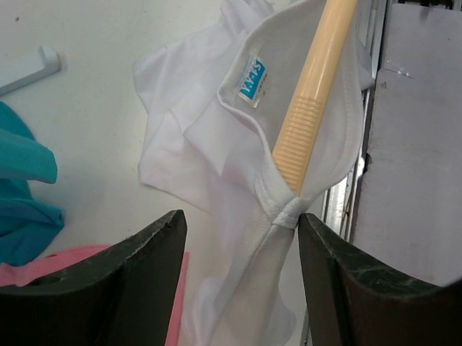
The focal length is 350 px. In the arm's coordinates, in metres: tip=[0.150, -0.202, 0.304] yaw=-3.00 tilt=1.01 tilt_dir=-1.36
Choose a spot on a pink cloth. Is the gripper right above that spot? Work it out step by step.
Pink cloth: pixel (9, 275)
Spot straight below the gripper: (241, 220)
Gap right in the image ≈ -0.347 m
Gap up in the image ≈ -0.072 m
Image right, in the arm's axes = (cos(yaw), sin(yaw)) = (cos(-3.00), sin(-3.00)) = (-0.990, -0.141)
Image up, in the arm's axes = (-sin(yaw), cos(yaw)) = (0.141, -0.990)
Move = gap right × image right + gap up × image up = -0.347 × (-0.990, -0.141) + (-0.072) × (0.141, -0.990) = (0.333, 0.120) m
Target = tip + move = (0.150, -0.202) + (0.333, 0.120) = (0.483, -0.082) m
Length of the move = √(0.333² + 0.120²) = 0.354 m
Lined up (within 0.02 m)? 0.354 ≥ 0.02, so no
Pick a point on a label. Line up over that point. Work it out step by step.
Label: pixel (254, 74)
Spot straight below the gripper: (241, 220)
Gap right in the image ≈ 0.003 m
Gap up in the image ≈ 0.082 m
Image right, in the arm's axes = (cos(yaw), sin(yaw)) = (cos(-3.00), sin(-3.00)) = (-0.990, -0.141)
Image up, in the arm's axes = (-sin(yaw), cos(yaw)) = (0.141, -0.990)
Move = gap right × image right + gap up × image up = 0.003 × (-0.990, -0.141) + 0.082 × (0.141, -0.990) = (0.009, -0.082) m
Target = tip + move = (0.150, -0.202) + (0.009, -0.082) = (0.159, -0.284) m
Length of the move = √(0.009² + (-0.082)²) = 0.082 m
Already lined up (within 0.02 m)? 0.082 ≥ 0.02, so no
